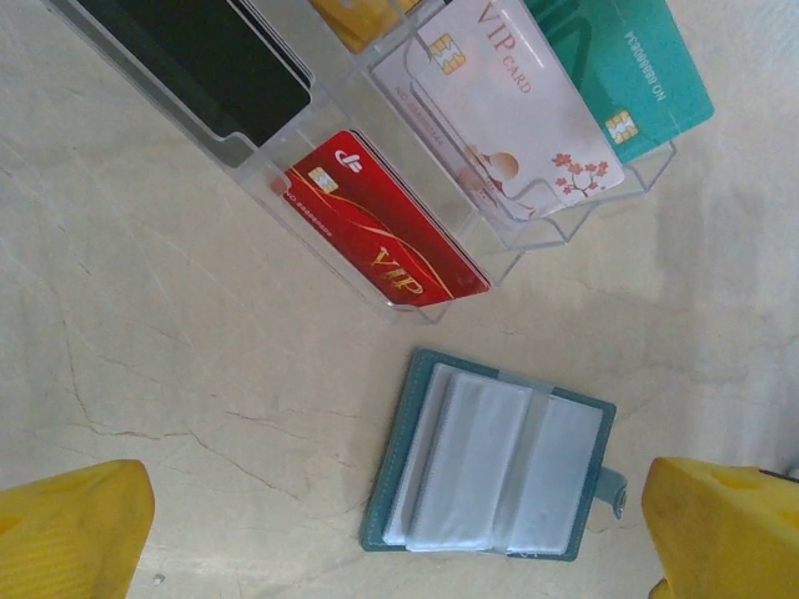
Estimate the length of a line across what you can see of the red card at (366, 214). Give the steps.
Real size ≈ 8.6 cm
Edge pixels: (311, 151), (442, 303)
Size in pixels = √((442 − 311)² + (303 − 151)²) = 201 px
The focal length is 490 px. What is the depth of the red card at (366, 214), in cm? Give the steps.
Distance from the camera = focal length × real size / size in pixels = 490 × 8.6 / 201 = 21.0 cm
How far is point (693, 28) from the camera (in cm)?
34.3
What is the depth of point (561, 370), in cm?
30.6
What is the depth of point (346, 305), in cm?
22.9
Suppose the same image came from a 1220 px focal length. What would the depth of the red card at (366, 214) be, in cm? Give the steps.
Distance from the camera = focal length × real size / size in pixels = 1220 × 8.6 / 201 = 52.2 cm
